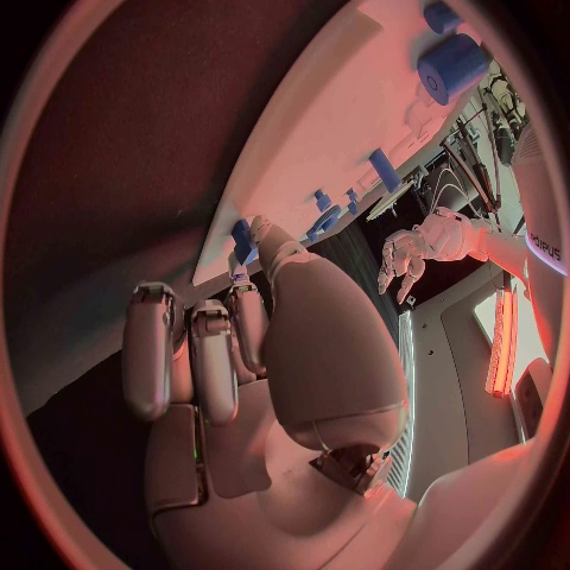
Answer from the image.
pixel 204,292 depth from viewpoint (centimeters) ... 23.2
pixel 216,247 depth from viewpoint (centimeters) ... 13.7
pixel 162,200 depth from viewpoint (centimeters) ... 6.6
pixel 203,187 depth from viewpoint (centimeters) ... 8.0
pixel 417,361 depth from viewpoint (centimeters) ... 144.6
